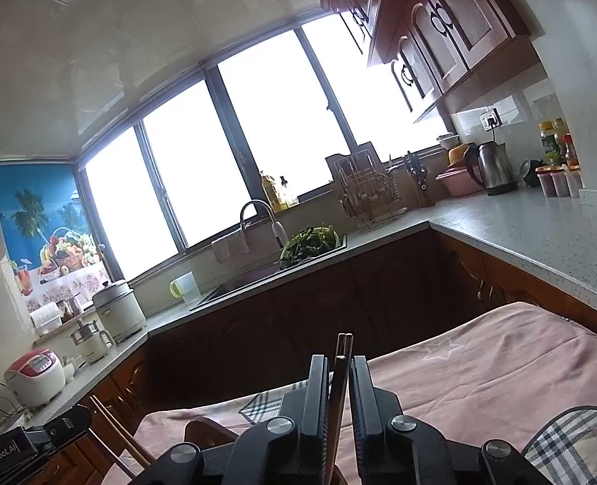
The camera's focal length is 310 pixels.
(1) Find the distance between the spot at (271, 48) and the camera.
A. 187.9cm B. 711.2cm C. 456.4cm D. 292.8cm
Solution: A.
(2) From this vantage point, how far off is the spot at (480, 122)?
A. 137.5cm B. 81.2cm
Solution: A.
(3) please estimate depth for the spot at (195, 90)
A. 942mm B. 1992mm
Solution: B.
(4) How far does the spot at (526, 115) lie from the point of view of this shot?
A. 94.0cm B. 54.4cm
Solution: A.
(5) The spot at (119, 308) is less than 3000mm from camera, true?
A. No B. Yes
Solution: B.
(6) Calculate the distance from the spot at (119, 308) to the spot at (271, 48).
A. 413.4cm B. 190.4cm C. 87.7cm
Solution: B.
